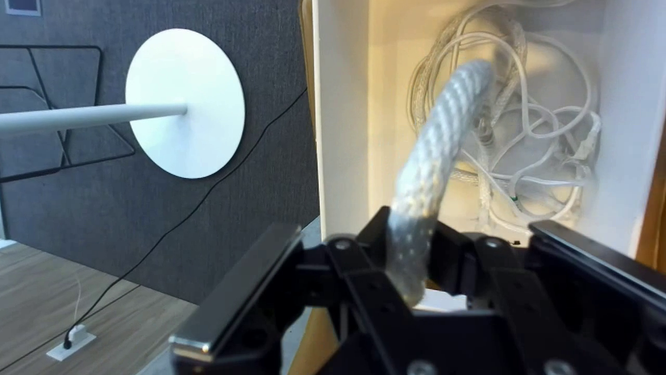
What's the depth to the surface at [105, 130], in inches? 68.9 in.
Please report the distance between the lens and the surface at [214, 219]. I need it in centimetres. 164.6 cm.
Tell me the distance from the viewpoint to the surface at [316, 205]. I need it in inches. 57.4 in.
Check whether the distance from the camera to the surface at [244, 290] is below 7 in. Yes.
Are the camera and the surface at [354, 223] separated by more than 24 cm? Yes.
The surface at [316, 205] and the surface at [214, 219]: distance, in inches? 19.4 in.
